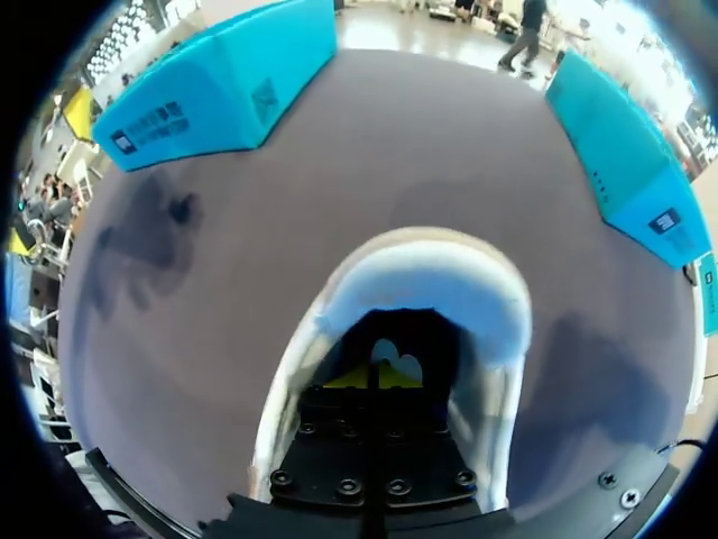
> Distance from the spot at column 218, row 151 to the spot at column 223, row 285? Give it in m. Number only.
0.170
> Distance from camera to the spot at column 392, row 224: does it exceed 0.3 meters?
No.
> What's the distance from my viewpoint to the spot at column 334, row 100? Give it in m. Number only.
0.225
> How far is the spot at column 549, row 127 from where the picture was taken? Give it in m. Number only.
0.231
> Report the depth value at the spot at column 553, row 277. Give it in m. Number only.
0.162
> quick q: the spot at column 223, row 285 under 0.07 meters from the cam?
No.
> need distance the spot at column 549, row 127 to the spot at column 553, row 277
Give it in m. Number only.
0.263
> What distance is the spot at column 218, row 151 from the camera at? Give it in m. Number only.
0.201
